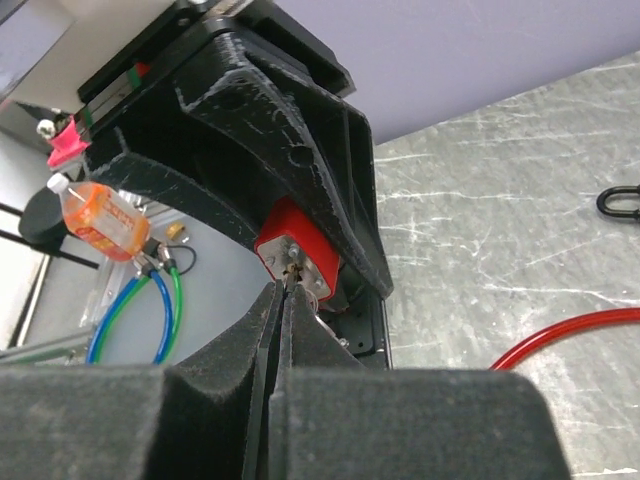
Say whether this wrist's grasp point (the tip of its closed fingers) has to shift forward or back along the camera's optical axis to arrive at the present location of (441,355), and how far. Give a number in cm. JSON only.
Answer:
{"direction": "forward", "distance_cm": 33.4}

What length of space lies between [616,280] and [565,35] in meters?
0.370

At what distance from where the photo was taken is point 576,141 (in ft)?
1.869

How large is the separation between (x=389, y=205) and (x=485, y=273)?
0.180m

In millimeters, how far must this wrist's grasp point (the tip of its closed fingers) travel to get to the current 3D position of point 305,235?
22

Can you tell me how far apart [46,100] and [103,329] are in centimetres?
70.4

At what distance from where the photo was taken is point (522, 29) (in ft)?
2.006

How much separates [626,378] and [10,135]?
3.374 m

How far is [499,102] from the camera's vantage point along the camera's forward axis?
2.197 feet

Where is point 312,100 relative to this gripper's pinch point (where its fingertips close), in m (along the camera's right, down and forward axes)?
(0.009, -0.067, 0.003)

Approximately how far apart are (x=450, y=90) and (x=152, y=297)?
599mm

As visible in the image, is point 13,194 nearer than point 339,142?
No

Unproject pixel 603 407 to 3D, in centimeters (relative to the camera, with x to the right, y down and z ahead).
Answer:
(25.2, 14.9, 39.4)

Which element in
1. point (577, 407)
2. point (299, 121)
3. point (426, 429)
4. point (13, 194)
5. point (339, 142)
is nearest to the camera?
point (426, 429)

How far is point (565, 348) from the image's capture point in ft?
1.427

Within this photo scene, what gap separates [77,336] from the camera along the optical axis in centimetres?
74.8

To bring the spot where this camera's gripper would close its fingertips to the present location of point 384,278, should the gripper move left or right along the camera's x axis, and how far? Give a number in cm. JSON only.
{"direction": "right", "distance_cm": 3.9}

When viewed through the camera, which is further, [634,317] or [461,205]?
[461,205]

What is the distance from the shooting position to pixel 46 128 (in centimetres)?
121.8

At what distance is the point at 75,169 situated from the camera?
1.280 m

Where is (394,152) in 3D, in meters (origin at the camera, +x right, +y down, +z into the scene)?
(0.119, -0.141, 0.704)

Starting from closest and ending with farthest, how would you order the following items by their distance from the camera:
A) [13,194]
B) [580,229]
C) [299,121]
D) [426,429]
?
[426,429] → [299,121] → [580,229] → [13,194]

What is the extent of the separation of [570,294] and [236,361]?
474 millimetres

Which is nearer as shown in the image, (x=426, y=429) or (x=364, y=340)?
(x=426, y=429)

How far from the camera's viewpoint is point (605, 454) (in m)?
0.375

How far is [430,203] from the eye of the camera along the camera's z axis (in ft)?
2.012

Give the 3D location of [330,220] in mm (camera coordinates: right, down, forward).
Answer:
(4, -7, 160)
